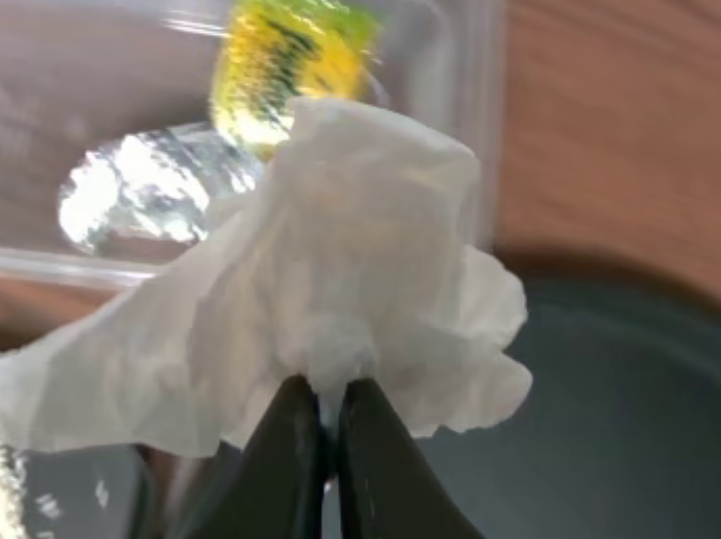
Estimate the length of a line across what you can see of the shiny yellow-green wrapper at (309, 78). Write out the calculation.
True size ~ 6.6 cm
Endpoints: (219, 54), (366, 94)
Size in the image = sqrt((366 - 219)**2 + (94 - 54)**2) = 152 px
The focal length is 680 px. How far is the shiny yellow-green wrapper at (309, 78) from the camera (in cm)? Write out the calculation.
Depth = focal length * true size / size in the image = 680 * 6.6 / 152 = 29.5 cm
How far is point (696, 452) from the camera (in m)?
0.31
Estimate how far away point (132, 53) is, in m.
0.31
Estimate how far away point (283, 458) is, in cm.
7.0
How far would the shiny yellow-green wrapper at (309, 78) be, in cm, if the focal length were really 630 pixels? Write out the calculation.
Depth = focal length * true size / size in the image = 630 * 6.6 / 152 = 27.4 cm
